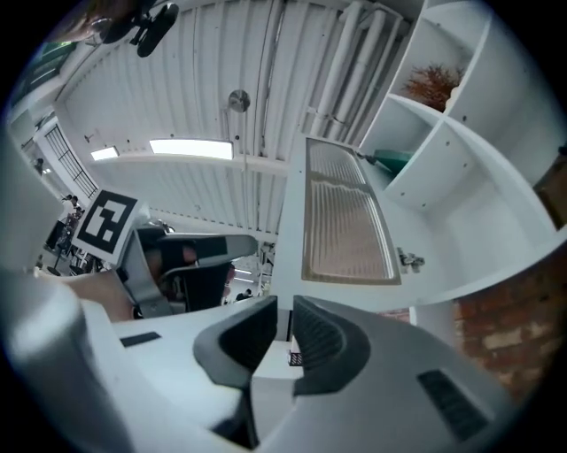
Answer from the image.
Prompt: If you measured from the camera, would the point at 215,214 or the door at pixel 345,222 be closer?
Response: The door at pixel 345,222.

Prompt: How far back from the lens is the point at 355,172? Use m. No need to be exact.
Response: 0.39 m.

Prompt: For the point at 173,149 and the point at 274,238, whose distance to the camera is larger?
Response: The point at 274,238.

Prompt: The point at 399,273 is how far from the camera? Use m. No need to be exact.
Response: 0.22 m.

Prompt: Compute the depth of the point at 281,298 in camera coordinates. Use m. No need to be exact.
Response: 0.18 m.

Prompt: Could you work out the distance between the point at 173,149 and the door at pixel 345,222? Use m. No need to be exact.
Response: 1.91 m.

Prompt: Can you tell how far the point at 401,160 is from the camera? Use m. No need to be exact.
Response: 0.32 m.

Prompt: How much is the distance from the point at 274,238 to the point at 215,214? Use m. No need to be exact.
Response: 1.51 m.

